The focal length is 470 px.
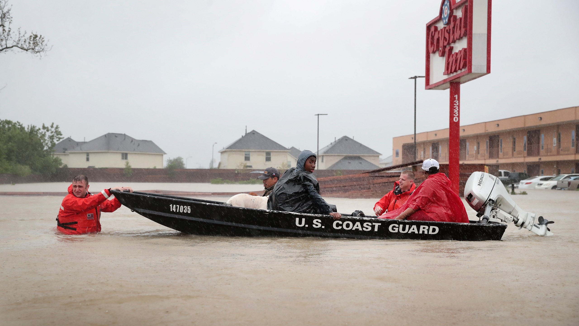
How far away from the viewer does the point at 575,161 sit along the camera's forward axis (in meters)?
40.5

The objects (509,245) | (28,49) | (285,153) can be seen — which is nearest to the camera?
(509,245)

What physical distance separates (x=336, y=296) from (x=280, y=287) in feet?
1.66

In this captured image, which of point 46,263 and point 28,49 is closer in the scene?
point 46,263

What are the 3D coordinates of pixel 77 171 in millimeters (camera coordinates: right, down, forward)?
(-22152, 932, 48562)

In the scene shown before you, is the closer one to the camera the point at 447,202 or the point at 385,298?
the point at 385,298

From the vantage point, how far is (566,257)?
17.9ft

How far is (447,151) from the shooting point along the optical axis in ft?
176

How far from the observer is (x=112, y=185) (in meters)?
39.1

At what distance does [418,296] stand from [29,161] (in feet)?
164

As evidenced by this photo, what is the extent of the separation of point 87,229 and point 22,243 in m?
0.99

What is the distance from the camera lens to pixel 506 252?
18.9ft

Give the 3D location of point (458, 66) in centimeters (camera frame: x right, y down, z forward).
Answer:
(486, -276, 1337)

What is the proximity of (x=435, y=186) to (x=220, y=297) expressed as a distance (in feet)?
14.7

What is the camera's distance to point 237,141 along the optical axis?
63188mm

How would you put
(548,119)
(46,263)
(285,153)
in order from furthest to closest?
1. (285,153)
2. (548,119)
3. (46,263)

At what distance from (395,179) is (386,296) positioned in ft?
54.3

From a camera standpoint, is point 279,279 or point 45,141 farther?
point 45,141

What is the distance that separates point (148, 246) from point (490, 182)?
536 cm

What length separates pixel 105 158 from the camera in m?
62.2

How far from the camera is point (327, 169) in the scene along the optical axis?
58438 millimetres

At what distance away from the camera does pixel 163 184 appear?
147 ft

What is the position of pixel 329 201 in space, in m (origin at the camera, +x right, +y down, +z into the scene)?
(1.62, 1.57, 18.84)
